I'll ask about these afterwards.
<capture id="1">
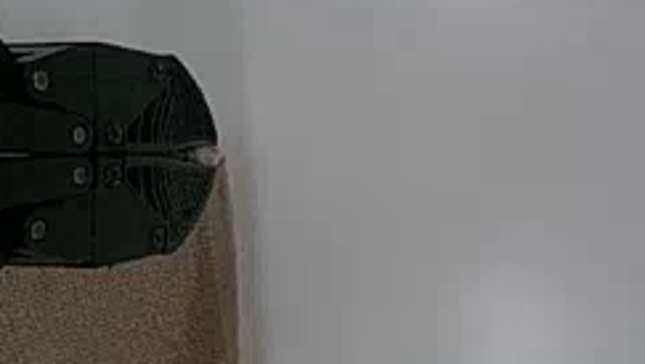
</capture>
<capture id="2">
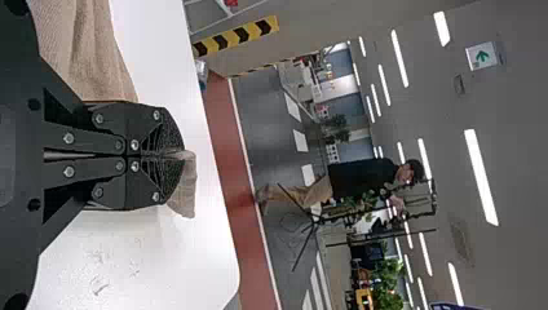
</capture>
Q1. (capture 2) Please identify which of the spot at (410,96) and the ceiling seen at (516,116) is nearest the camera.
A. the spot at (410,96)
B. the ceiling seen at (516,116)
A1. B.

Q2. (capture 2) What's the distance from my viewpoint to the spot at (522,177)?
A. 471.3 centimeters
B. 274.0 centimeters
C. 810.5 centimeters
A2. B.

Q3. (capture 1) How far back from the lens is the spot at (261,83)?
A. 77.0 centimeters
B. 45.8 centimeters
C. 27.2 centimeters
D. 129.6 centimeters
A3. C.

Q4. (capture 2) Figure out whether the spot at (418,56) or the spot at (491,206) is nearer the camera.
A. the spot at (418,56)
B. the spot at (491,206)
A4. B.

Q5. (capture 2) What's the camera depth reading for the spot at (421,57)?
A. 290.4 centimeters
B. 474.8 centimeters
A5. B.

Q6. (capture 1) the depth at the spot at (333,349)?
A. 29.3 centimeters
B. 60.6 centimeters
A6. A.

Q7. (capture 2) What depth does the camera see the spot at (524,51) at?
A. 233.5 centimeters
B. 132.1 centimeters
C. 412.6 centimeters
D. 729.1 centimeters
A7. A.

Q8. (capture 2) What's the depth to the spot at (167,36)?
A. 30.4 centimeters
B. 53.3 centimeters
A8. B.

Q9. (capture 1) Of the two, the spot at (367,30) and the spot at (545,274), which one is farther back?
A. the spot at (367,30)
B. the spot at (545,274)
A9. B.

